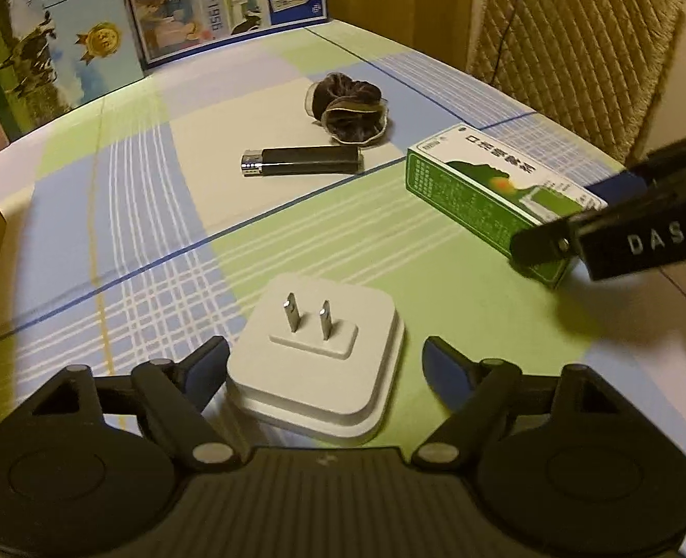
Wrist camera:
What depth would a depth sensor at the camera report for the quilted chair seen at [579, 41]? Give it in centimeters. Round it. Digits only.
51
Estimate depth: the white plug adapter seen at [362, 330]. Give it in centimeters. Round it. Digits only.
14
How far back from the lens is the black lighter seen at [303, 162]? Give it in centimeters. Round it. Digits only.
25
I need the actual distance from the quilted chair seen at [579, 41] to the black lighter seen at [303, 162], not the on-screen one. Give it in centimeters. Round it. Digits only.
65
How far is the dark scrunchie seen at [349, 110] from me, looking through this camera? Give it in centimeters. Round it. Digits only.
25
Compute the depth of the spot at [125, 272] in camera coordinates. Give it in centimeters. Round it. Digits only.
20
